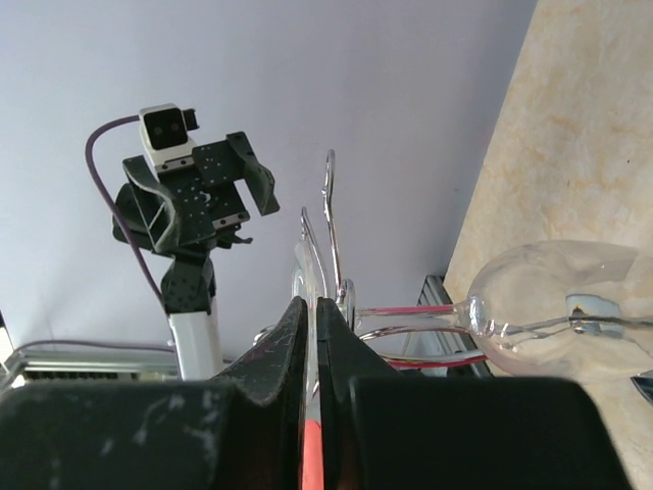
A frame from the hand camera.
**Question:** How far off is pixel column 610, row 193 from whoever took this picture in cm?
**Answer:** 42.8 centimetres

**Question:** Which of these is closer to the viewer: pixel column 279, row 159 or pixel column 414, row 301?
**Answer:** pixel column 279, row 159

**Question:** what depth is pixel column 339, row 50 at
In cm, please.
**Answer:** 63.0 centimetres

**Question:** So how far away from us is pixel column 518, row 55 in this picture in cm?
**Answer:** 65.1 centimetres

